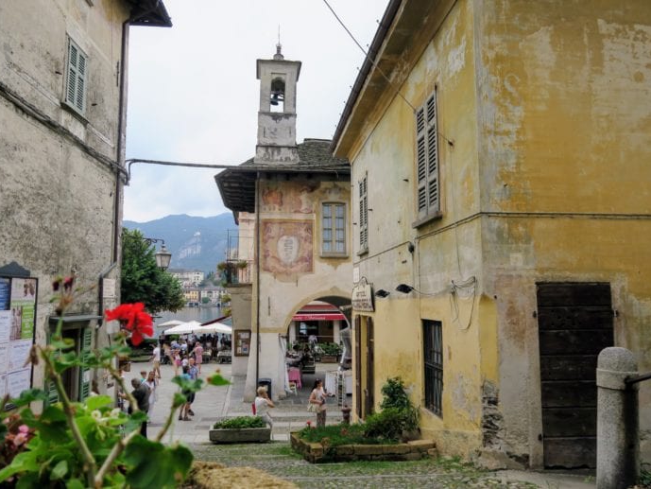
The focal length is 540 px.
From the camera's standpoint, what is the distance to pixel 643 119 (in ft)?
22.3

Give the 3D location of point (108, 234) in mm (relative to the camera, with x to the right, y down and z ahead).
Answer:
(-4810, -229, 11755)

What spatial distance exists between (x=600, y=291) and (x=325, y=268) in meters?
14.4

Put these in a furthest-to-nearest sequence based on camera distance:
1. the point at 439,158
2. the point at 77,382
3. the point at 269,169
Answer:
the point at 269,169 > the point at 77,382 > the point at 439,158

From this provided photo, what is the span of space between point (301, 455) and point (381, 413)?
1.56 meters

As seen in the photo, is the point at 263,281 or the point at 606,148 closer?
the point at 606,148

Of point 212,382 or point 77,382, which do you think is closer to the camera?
point 212,382

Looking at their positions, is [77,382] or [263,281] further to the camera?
[263,281]

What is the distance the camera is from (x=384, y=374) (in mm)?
11170

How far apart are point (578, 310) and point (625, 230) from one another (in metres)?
1.16

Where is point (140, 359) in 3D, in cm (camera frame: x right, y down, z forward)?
(-1066, 664, 3062)

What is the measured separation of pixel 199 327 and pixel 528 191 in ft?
87.9

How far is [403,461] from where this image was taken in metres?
7.79

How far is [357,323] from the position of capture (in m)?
14.7

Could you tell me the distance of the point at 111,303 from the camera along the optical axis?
11850 mm

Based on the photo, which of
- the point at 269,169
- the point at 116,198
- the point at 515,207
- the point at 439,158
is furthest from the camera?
the point at 269,169

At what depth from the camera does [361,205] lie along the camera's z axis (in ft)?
45.9

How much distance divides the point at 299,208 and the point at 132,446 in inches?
754

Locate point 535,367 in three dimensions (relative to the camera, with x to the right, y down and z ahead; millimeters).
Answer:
(2423, 1421, 6276)

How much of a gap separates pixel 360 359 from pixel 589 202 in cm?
873

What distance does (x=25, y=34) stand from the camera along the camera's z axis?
8.15 metres

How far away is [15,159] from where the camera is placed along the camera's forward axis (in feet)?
25.7

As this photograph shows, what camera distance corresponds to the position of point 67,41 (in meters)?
9.52
